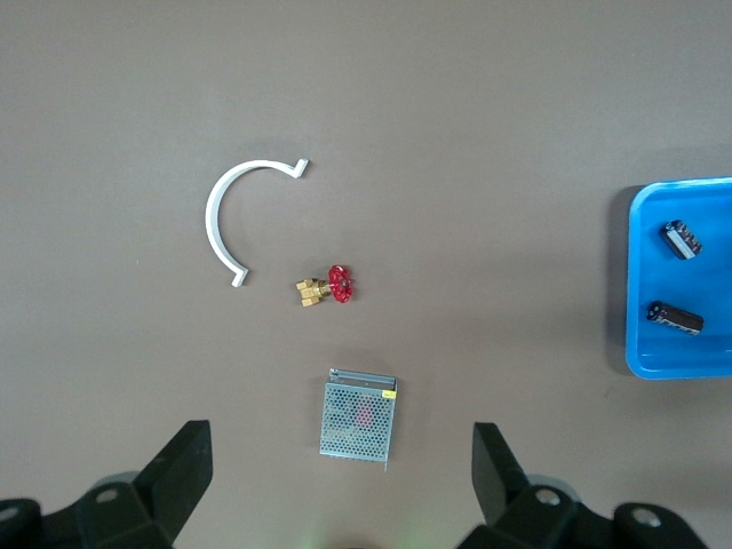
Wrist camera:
Operator: How far does the camera sit from the point at (424, 411)? Answer in cm.
Robot: 65.6 cm
Operator: How far away does the point at (542, 244) sit from the point where this was shot? Answer in cm.
Robot: 60.6 cm
Operator: Find a red-handled valve. Give the pixel, then the depth in cm. (Use 'can't see it' if it's out of view.)
Robot: (328, 287), 60.9 cm
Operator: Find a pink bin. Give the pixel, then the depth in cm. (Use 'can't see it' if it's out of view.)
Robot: can't see it
Operator: How far does the white curved strip lie from the point of view of this shot? Answer in cm. (Use 'can't see it' if it's out of view.)
Robot: 61.0 cm
